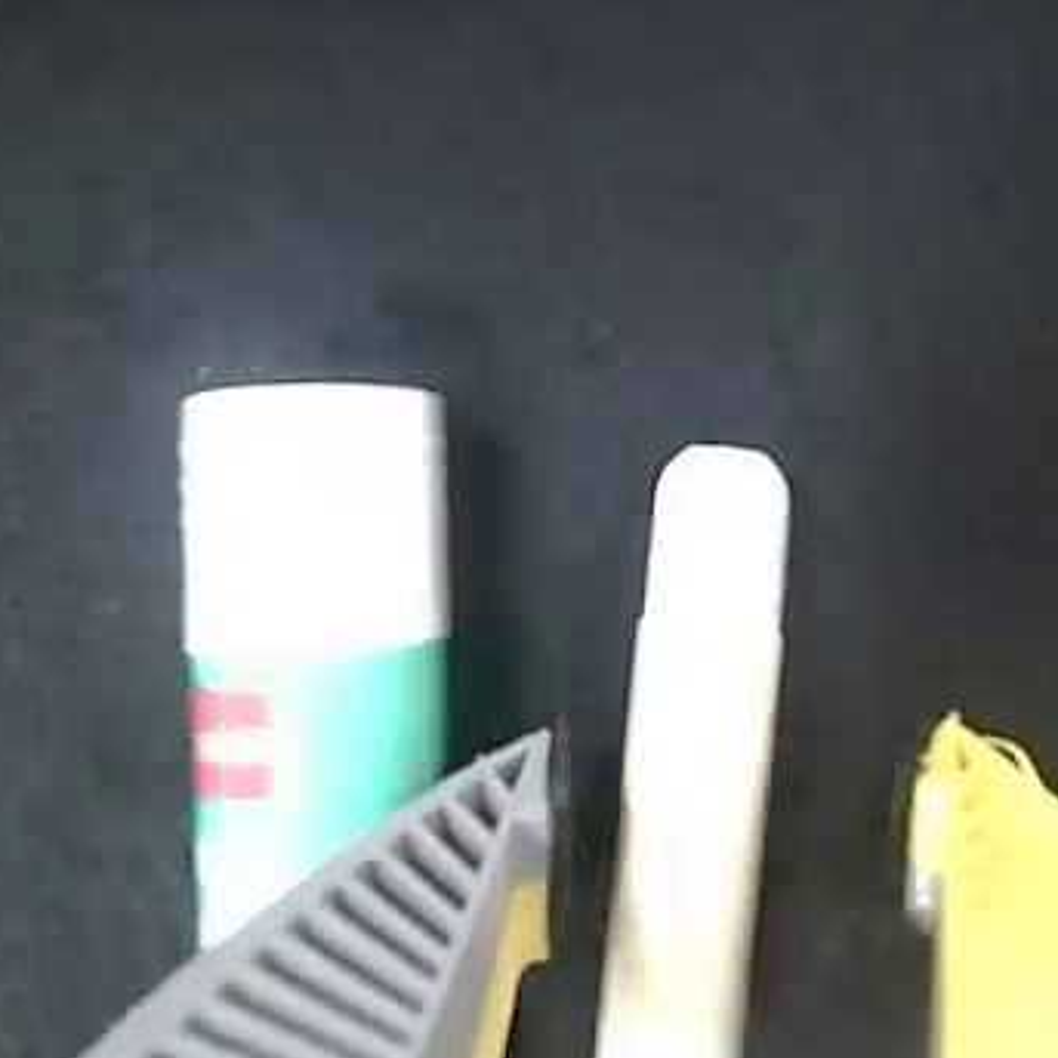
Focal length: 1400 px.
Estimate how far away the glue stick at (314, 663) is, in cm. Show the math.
True size ≈ 2.1 cm
Edge pixels: (189, 666), (445, 660)
Apparent size = √((445 − 189)² + (666 − 660)²) = 256 px
Distance = focal length × true size ÷ apparent size = 1400 × 2.1 ÷ 256 = 11.5 cm
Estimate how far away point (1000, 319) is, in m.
0.12
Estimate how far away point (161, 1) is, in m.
0.12
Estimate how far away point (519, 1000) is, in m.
0.13
